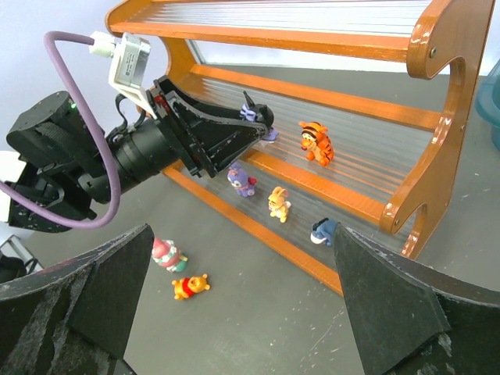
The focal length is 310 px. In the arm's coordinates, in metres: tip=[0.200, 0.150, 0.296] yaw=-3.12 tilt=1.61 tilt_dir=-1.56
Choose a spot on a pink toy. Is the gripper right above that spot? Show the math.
Pink toy: at (167, 255)
Spot straight below the gripper: (329, 366)
Error right in the image: about -0.213 m
Error up in the image: about 0.158 m
Image right, in the arm's axes = (cos(yaw), sin(yaw)) = (cos(-3.12), sin(-3.12)) = (-1.000, -0.022)
Image up, in the arm's axes = (-sin(yaw), cos(yaw)) = (0.022, -1.000)
Move = error right * image right + error up * image up = -0.213 * (-1.000, -0.022) + 0.158 * (0.022, -1.000) = (0.216, -0.153) m
New position = tip + move = (0.200, 0.150) + (0.216, -0.153) = (0.416, -0.003) m
Length of the move = sqrt(0.216^2 + (-0.153)^2) = 0.265 m
Lined up (within 0.02 m)? 0.265 >= 0.02, so no
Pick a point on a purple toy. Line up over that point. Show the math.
Purple toy: at (244, 183)
Spot straight below the gripper: (329, 366)
Error right in the image: about -0.086 m
Error up in the image: about 0.264 m
Image right, in the arm's axes = (cos(yaw), sin(yaw)) = (cos(-3.12), sin(-3.12)) = (-1.000, -0.022)
Image up, in the arm's axes = (-sin(yaw), cos(yaw)) = (0.022, -1.000)
Move = error right * image right + error up * image up = -0.086 * (-1.000, -0.022) + 0.264 * (0.022, -1.000) = (0.092, -0.262) m
New position = tip + move = (0.200, 0.150) + (0.092, -0.262) = (0.292, -0.112) m
Length of the move = sqrt(0.092^2 + (-0.262)^2) = 0.278 m
Lined up already (within 0.02 m)? 0.278 >= 0.02, so no
